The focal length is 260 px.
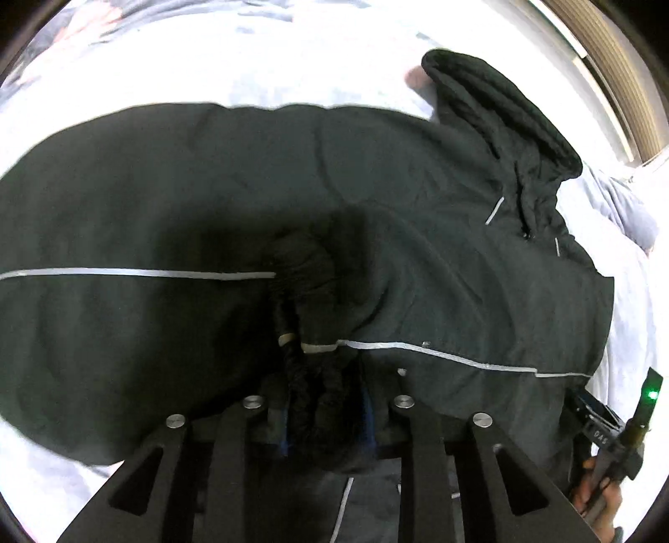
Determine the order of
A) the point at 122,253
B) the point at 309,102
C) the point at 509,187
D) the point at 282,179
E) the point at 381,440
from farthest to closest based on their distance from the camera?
the point at 509,187 > the point at 309,102 > the point at 282,179 > the point at 122,253 > the point at 381,440

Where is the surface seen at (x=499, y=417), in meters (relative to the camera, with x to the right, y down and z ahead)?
(0.116, 0.092, 0.132)

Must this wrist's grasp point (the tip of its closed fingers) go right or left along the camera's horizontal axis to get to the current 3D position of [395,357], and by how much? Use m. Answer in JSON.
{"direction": "right", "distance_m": 0.031}

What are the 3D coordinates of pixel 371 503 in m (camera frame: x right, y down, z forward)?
(0.021, 0.115, 0.097)

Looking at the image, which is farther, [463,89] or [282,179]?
[463,89]

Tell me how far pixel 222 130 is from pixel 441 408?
7.89 inches

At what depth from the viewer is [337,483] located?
0.096 m

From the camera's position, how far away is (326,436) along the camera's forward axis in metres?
0.088

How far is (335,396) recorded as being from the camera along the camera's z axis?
0.095 m

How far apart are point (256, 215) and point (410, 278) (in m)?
0.082

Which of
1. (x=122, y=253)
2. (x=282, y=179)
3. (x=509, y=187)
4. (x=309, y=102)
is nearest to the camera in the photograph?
(x=122, y=253)

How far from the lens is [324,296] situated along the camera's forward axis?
109 millimetres

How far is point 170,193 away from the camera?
0.102 metres

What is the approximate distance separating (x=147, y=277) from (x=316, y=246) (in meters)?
0.078

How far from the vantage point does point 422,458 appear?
5.3 cm

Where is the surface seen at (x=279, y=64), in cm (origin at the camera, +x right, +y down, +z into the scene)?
(-4.6, -19.3, 16.3)

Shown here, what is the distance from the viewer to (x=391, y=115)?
0.160m

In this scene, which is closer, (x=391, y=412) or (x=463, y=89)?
(x=391, y=412)

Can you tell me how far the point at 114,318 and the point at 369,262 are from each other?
0.395ft

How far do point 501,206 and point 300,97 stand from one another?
0.185 m

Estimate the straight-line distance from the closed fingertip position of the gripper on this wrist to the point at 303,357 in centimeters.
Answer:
3.3

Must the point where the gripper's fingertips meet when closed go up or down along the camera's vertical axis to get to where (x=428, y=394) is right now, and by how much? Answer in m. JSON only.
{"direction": "down", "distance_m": 0.024}

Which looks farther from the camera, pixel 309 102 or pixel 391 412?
pixel 309 102

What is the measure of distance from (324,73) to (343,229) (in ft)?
0.560

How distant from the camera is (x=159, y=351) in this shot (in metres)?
0.086

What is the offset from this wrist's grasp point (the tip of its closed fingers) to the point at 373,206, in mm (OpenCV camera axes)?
(22, -76, 1)

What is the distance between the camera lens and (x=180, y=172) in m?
0.106
